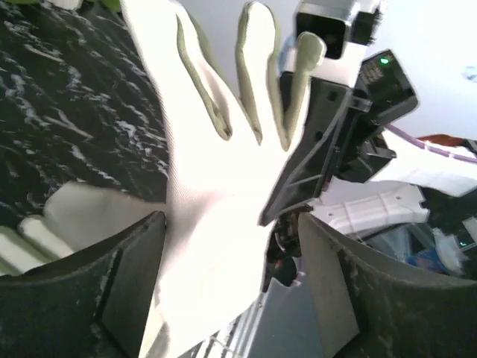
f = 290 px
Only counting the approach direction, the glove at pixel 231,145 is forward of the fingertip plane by 43 millimetres.
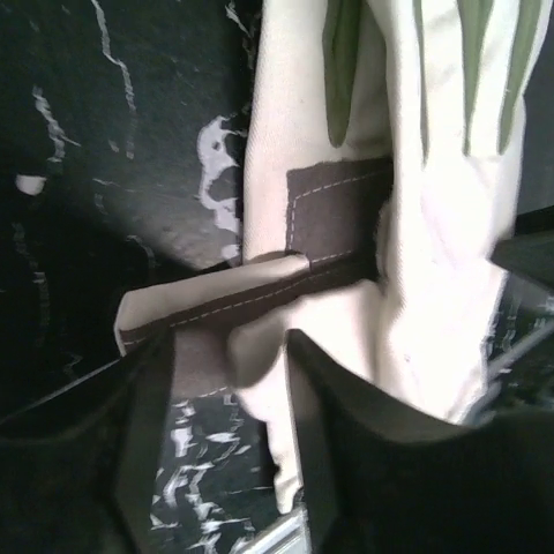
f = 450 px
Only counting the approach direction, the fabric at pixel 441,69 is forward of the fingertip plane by 63 millimetres.
